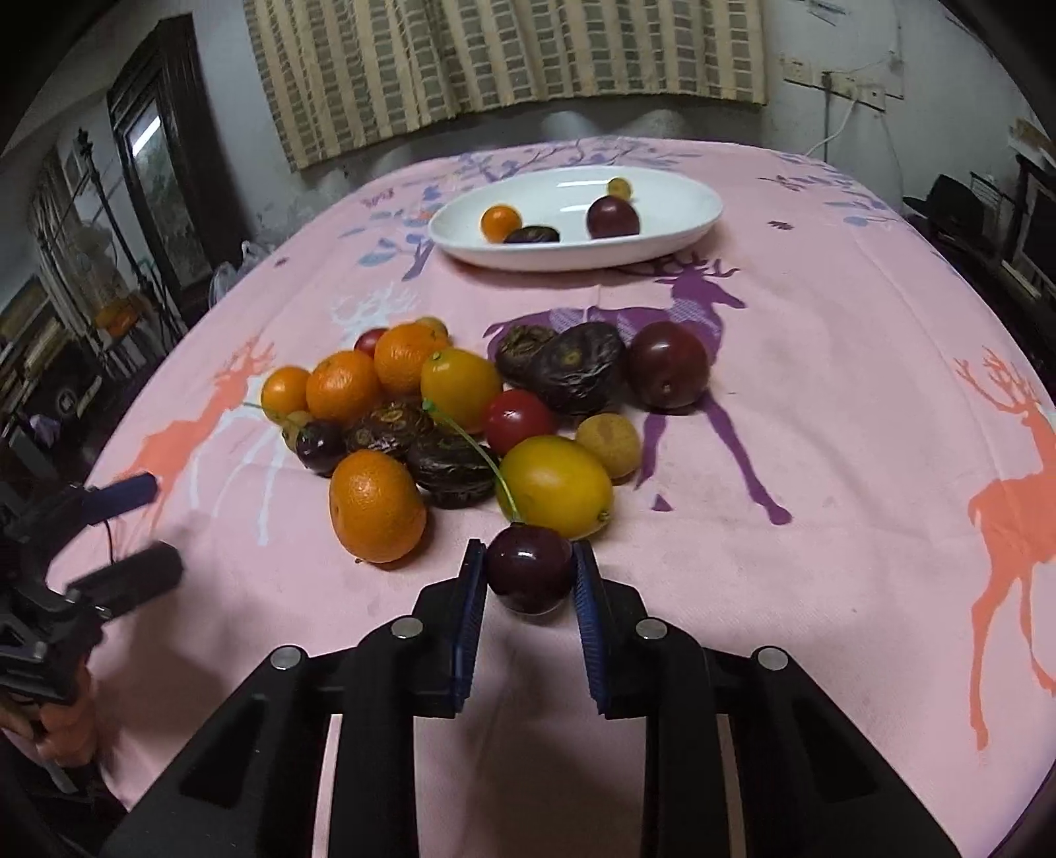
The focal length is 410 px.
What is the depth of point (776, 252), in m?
0.259
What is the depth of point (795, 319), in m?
0.204
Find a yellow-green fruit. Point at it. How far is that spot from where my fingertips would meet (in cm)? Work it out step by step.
Where the fingertips would meet: at (534, 561), depth ≈ 12.9 cm
Yellow-green fruit: at (559, 487), depth ≈ 12.9 cm
Forward = object depth − fingertip depth = 12.9 − 12.9 = 0.0 cm
Right of the fingertips ≈ 0.8 cm
Down from the fingertips ≈ -2.4 cm
Distance = √(forward² + right² + down²) = √(0.0² + 0.8² + (-2.4)²) = 2.5 cm
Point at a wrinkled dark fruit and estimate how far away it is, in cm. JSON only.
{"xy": [577, 370], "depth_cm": 16.1}
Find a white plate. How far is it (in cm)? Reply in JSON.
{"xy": [676, 206], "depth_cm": 31.1}
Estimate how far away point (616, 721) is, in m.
0.102
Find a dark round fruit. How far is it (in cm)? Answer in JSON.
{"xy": [668, 364], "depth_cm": 16.0}
